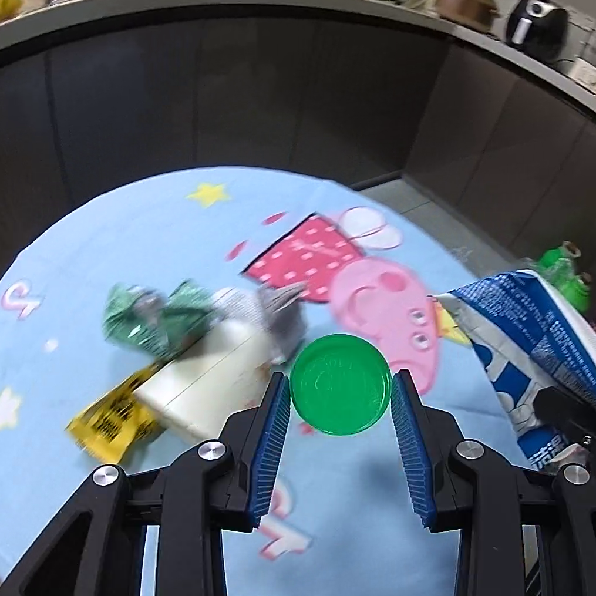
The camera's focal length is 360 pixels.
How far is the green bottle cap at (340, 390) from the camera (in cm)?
13.3
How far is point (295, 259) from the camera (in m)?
0.364
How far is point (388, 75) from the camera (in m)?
1.088
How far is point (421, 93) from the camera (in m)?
1.286
